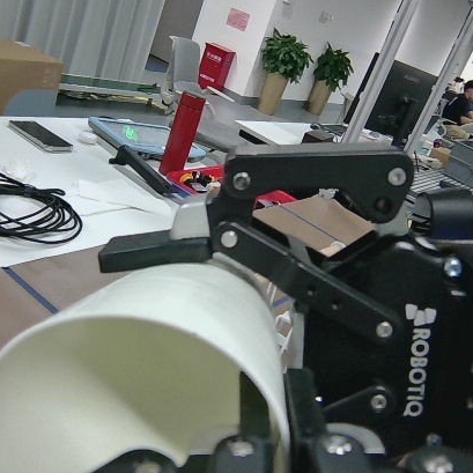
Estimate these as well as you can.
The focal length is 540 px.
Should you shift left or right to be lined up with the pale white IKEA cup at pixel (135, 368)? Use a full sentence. Relative to the end effector, the pale white IKEA cup at pixel (135, 368) falls on the left.
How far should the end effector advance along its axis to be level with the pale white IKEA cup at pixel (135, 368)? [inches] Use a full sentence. Measured along the approach axis, the fingertips are short of the pale white IKEA cup at pixel (135, 368) by 1.2 in.
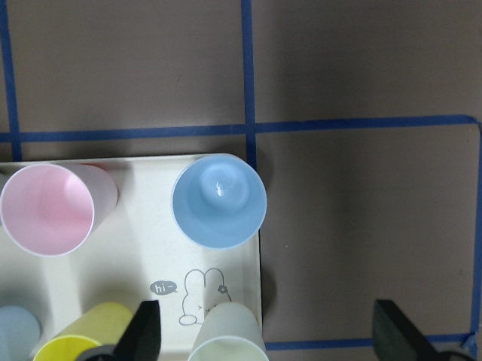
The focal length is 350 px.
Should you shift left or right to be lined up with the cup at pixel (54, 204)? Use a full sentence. Relative to the end effector, the cup at pixel (54, 204) falls on the left.
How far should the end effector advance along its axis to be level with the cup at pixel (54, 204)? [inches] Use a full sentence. Measured along the approach axis, the fingertips are short of the cup at pixel (54, 204) by 7.0 in.
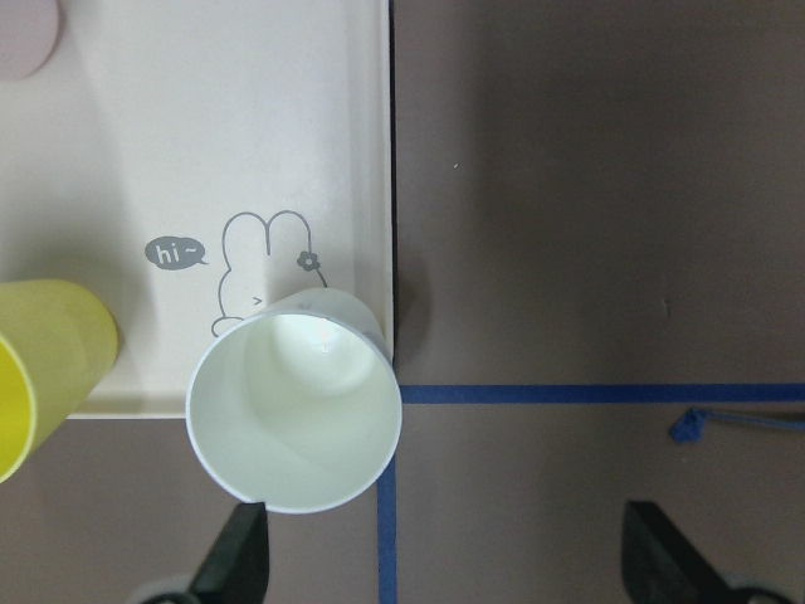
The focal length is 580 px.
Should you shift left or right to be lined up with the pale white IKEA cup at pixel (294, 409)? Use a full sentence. Relative to the end effector, the pale white IKEA cup at pixel (294, 409) falls on the left.
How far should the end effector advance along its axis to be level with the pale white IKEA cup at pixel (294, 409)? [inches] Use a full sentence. Measured along the approach axis, the fingertips are short of the pale white IKEA cup at pixel (294, 409) by 4.7 in.
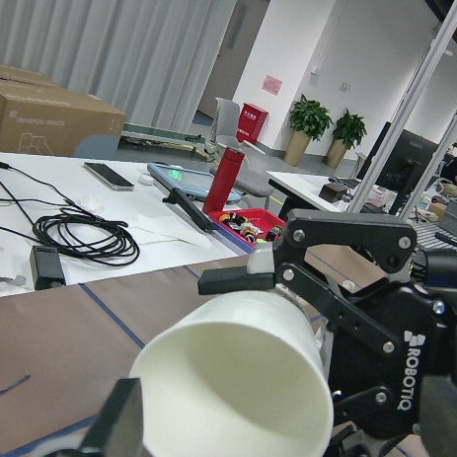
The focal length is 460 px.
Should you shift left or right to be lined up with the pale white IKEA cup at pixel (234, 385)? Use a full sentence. Relative to the end effector, the pale white IKEA cup at pixel (234, 385) falls on the left.
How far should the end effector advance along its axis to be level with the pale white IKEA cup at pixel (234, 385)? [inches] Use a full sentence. Measured along the approach axis, the fingertips are short of the pale white IKEA cup at pixel (234, 385) by 1.0 in.
